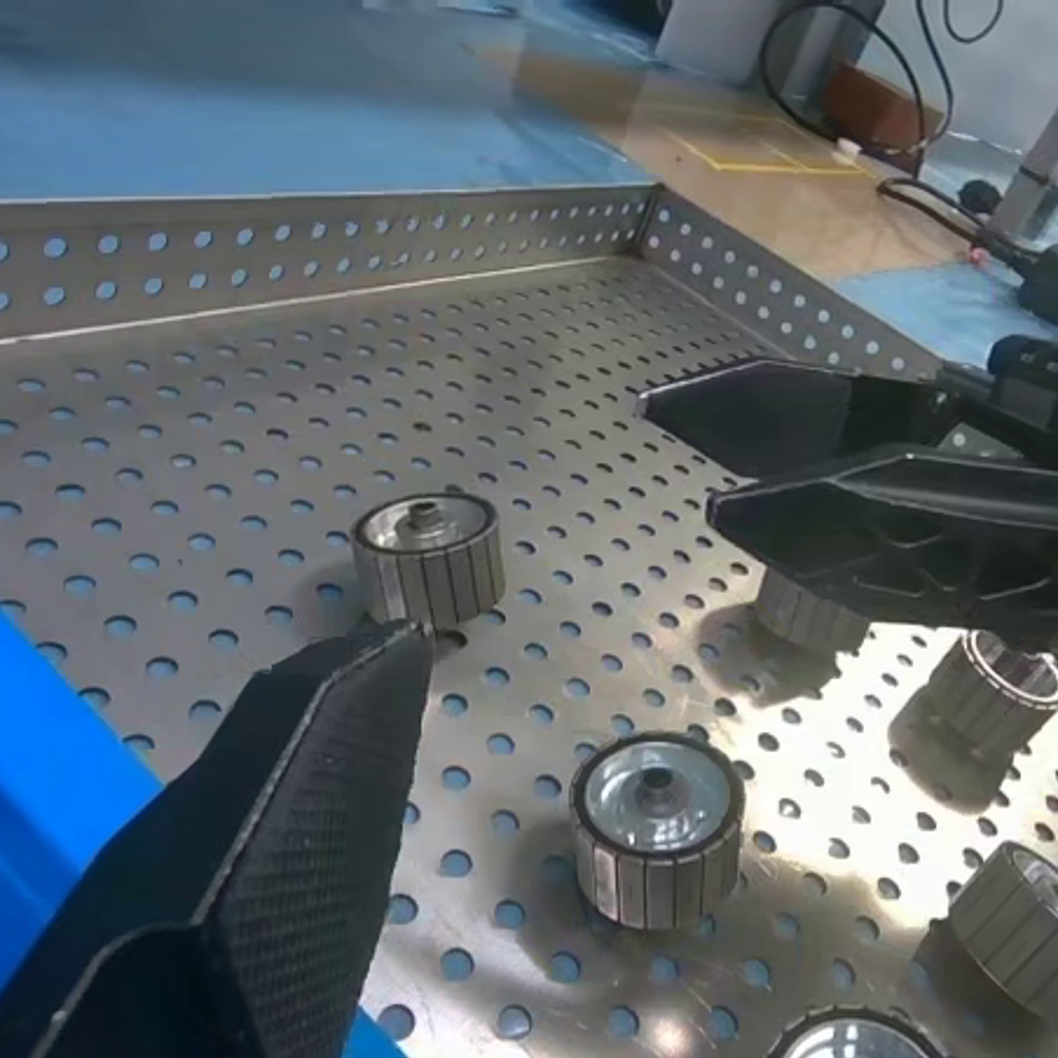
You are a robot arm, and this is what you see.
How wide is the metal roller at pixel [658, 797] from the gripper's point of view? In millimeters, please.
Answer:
roughly 32 millimeters
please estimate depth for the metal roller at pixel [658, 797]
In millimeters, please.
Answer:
roughly 183 millimeters
